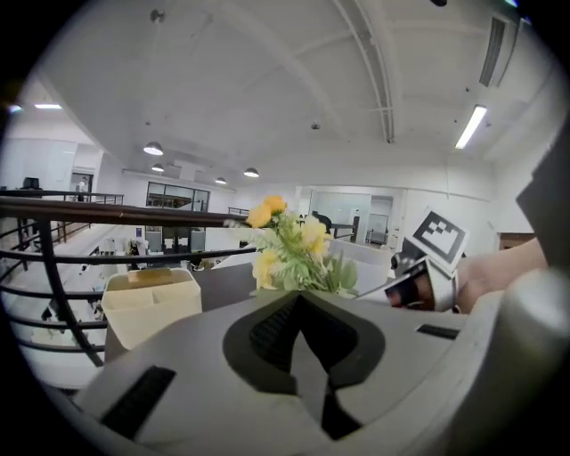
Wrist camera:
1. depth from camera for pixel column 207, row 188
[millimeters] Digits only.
5971
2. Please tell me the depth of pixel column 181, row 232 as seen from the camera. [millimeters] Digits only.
5792
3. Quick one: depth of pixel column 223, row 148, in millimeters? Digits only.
4266
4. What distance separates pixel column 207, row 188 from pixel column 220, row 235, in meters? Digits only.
2.658
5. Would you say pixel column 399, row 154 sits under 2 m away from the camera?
no
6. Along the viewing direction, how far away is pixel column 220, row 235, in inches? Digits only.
273.2
